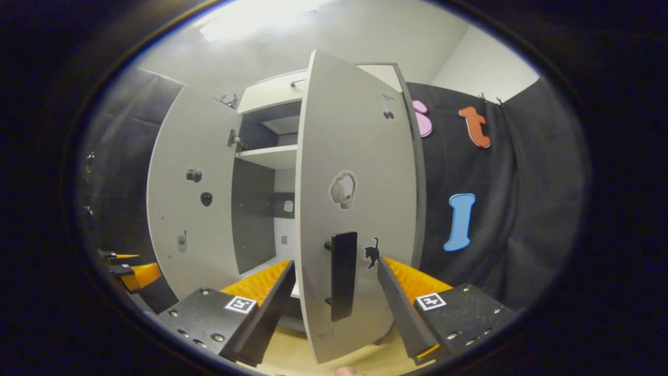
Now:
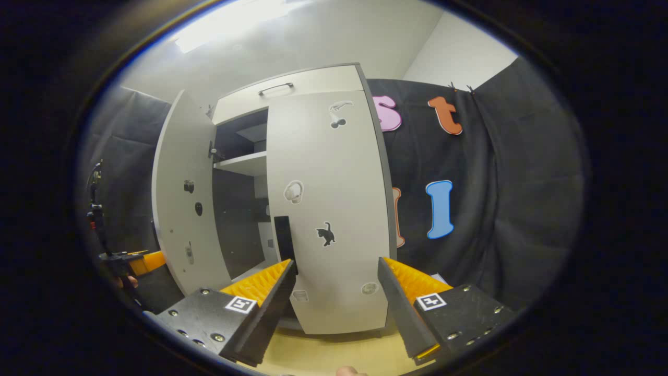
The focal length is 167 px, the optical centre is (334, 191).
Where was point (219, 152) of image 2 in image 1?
[243, 141]
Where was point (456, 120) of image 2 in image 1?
[485, 133]
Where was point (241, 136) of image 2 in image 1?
[266, 127]
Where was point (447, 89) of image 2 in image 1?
[478, 100]
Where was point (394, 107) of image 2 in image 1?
[425, 113]
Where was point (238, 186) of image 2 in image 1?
[259, 179]
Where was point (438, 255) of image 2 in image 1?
[450, 268]
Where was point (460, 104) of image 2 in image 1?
[489, 117]
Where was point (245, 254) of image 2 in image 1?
[257, 250]
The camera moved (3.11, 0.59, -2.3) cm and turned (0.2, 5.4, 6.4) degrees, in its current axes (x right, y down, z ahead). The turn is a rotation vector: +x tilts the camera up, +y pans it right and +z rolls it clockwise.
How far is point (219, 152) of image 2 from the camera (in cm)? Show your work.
Same point in image 1: (243, 141)
Lens distortion: too large to triangulate
Depth by eye ~ 44.0 cm
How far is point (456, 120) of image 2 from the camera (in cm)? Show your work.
Same point in image 1: (485, 133)
Lens distortion: too large to triangulate
Depth by eye ~ 65.2 cm
